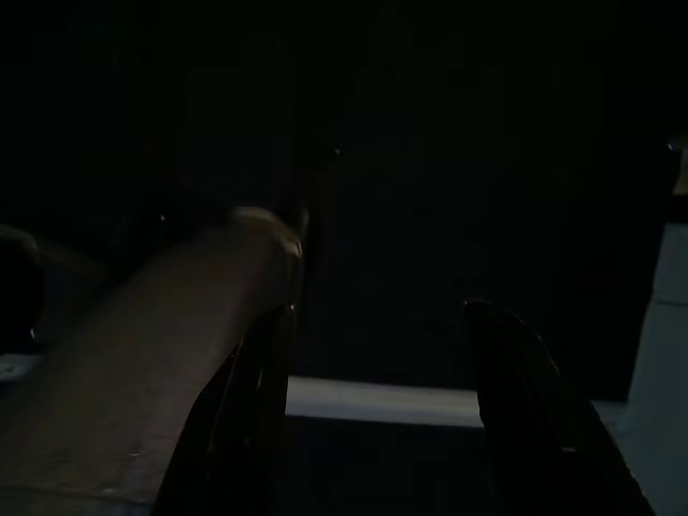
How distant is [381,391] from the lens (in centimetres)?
67.4

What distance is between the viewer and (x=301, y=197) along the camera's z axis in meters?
0.612

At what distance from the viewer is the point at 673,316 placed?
26.38 inches

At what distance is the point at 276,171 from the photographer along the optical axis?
1.992 ft

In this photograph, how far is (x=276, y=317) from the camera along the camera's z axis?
0.096 metres

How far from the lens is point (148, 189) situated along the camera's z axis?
1.987 feet

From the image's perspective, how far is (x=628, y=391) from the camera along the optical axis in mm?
681

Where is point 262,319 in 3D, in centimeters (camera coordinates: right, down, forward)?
(-1.8, 1.6, 9.8)

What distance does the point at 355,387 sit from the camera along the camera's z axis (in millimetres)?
672

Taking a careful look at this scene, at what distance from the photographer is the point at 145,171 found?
0.604 meters

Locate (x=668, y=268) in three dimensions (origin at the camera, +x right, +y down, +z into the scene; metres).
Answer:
(0.502, 0.030, 0.665)

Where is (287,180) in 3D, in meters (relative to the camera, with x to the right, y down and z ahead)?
(-0.078, -0.098, 0.610)

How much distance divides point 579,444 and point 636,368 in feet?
2.520
